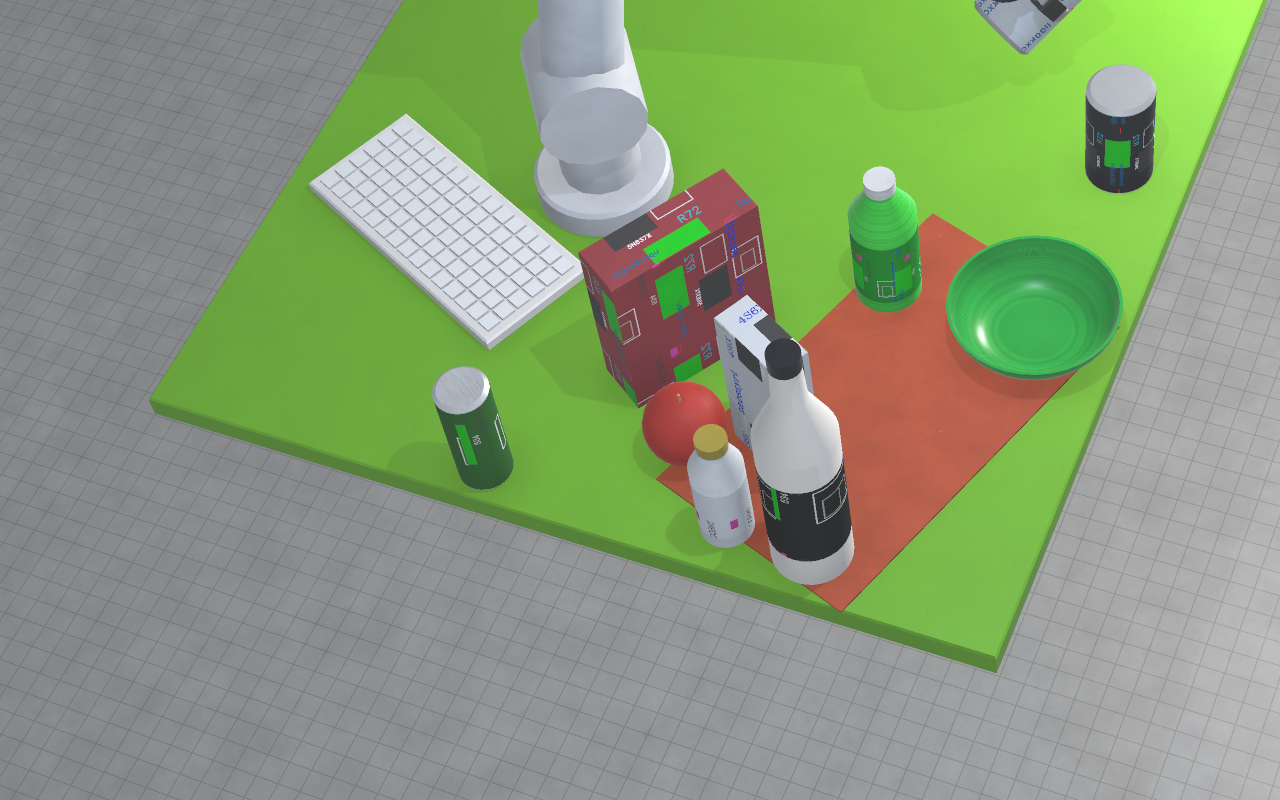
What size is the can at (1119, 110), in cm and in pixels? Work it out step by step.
True span ≈ 13.1 cm
Edge pixels: (1118, 193), (1121, 65)
Span in the image = √((1121 − 1118)² + (193 − 65)²) = 128 px
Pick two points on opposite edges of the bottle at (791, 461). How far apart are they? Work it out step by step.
True span ≈ 7.5 cm
Edge pixels: (755, 467), (842, 455)
Span in the image = √((842 − 755)² + (467 − 455)²) = 88 px
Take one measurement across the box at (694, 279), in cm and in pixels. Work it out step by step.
True span ≈ 17.7 cm
Edge pixels: (599, 335), (762, 240)
Span in the image = √((762 − 599)² + (335 − 240)²) = 189 px
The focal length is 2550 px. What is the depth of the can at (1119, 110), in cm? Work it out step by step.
Distance from the camera = focal length × true span ÷ span in the image = 2550 × 13.1 ÷ 128 = 261.0 cm
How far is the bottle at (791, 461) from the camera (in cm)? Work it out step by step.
Distance from the camera = focal length × true span ÷ span in the image = 2550 × 7.5 ÷ 88 = 217.3 cm
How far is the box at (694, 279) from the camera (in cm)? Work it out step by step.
Distance from the camera = focal length × true span ÷ span in the image = 2550 × 17.7 ÷ 189 = 238.8 cm
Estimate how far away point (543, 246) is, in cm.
254.7
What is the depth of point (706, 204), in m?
2.331
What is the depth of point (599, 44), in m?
2.386
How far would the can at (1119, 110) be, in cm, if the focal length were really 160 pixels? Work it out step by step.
Distance from the camera = focal length × true span ÷ span in the image = 160 × 13.1 ÷ 128 = 16.4 cm
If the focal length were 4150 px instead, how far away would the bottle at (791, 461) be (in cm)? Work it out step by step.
Distance from the camera = focal length × true span ÷ span in the image = 4150 × 7.5 ÷ 88 = 353.7 cm
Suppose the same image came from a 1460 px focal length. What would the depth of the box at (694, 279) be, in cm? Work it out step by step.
Distance from the camera = focal length × true span ÷ span in the image = 1460 × 17.7 ÷ 189 = 136.7 cm
